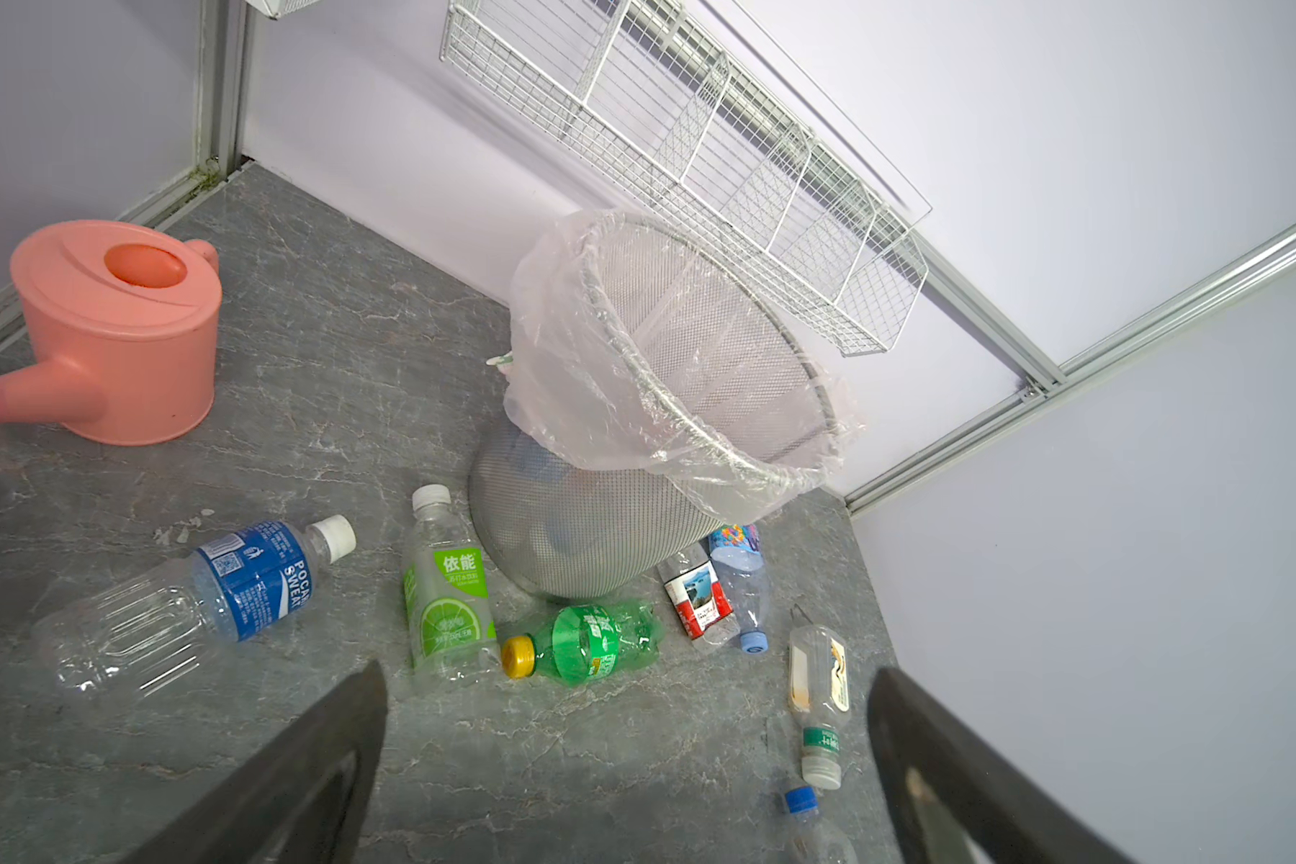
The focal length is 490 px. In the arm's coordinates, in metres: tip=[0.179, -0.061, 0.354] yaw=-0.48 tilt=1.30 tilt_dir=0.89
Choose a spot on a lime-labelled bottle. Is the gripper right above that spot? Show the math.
Lime-labelled bottle: pixel (583, 643)
Spot straight below the gripper: (287, 856)
Offset right in the image ≈ 0.169 m
Offset up in the image ≈ 0.138 m
Image right, in the arm's axes = (cos(yaw), sin(yaw)) = (cos(-0.48), sin(-0.48)) = (0.887, -0.462)
Image up, in the arm's axes = (-sin(yaw), cos(yaw)) = (0.462, 0.887)
Move = offset right * image right + offset up * image up = 0.169 * (0.887, -0.462) + 0.138 * (0.462, 0.887) = (0.214, 0.044) m
New position = tip + move = (0.179, -0.061) + (0.214, 0.044) = (0.393, -0.017) m
Distance to move = sqrt(0.214^2 + 0.044^2) = 0.218 m
Lined up (within 0.02 m)? 0.218 >= 0.02, so no
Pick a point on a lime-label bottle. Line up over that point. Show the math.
Lime-label bottle: pixel (443, 559)
Spot straight below the gripper: (287, 856)
Offset right in the image ≈ 0.035 m
Offset up in the image ≈ 0.173 m
Image right, in the arm's axes = (cos(yaw), sin(yaw)) = (cos(-0.48), sin(-0.48)) = (0.887, -0.462)
Image up, in the arm's axes = (-sin(yaw), cos(yaw)) = (0.462, 0.887)
Move = offset right * image right + offset up * image up = 0.035 * (0.887, -0.462) + 0.173 * (0.462, 0.887) = (0.111, 0.137) m
New position = tip + move = (0.179, -0.061) + (0.111, 0.137) = (0.290, 0.076) m
Distance to move = sqrt(0.111^2 + 0.137^2) = 0.176 m
Lined up before moving (within 0.02 m)? 0.176 >= 0.02, so no
